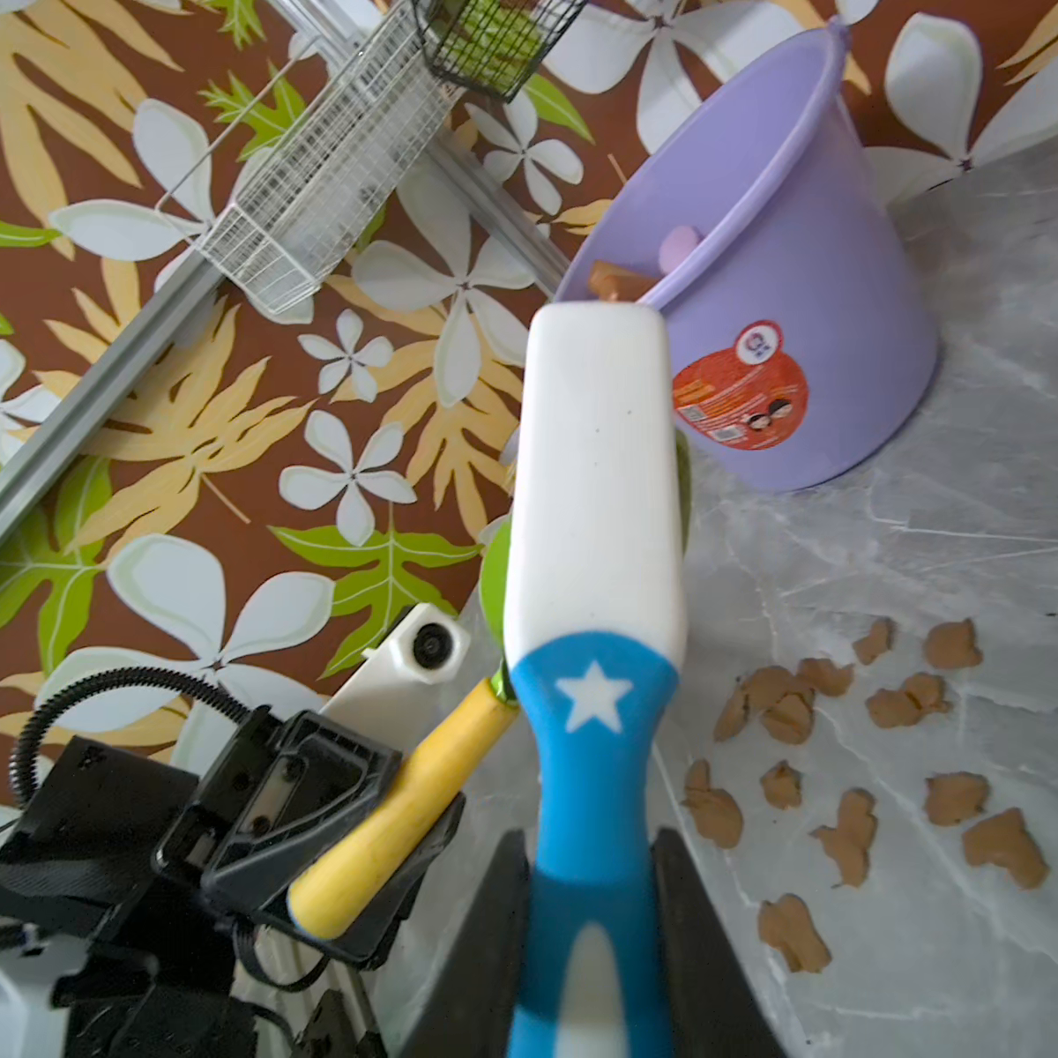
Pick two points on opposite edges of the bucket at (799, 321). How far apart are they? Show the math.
Physical size ≈ 23.2 cm
Opposite edges: (674, 135), (924, 388)
Size in pixels = √((924 - 674)² + (388 - 135)²) = 356 px
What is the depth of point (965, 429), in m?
0.33
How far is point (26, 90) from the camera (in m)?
0.53
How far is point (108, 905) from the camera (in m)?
0.26
